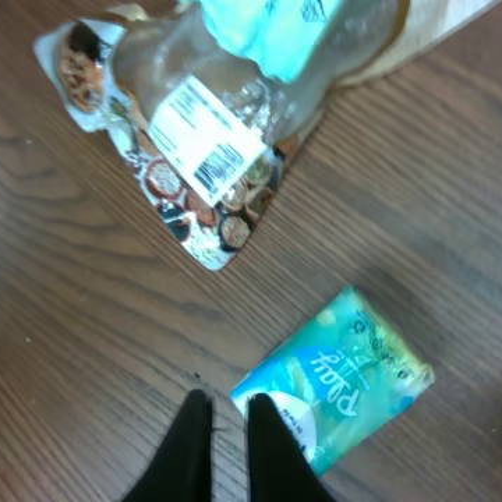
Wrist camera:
[INFO] the crinkled snack bag near (207, 155) distance along gripper axis: 13.7 centimetres
[INFO] jaw alignment to the crinkled snack bag near (207, 155): Left by 1.7 centimetres, up by 2.4 centimetres
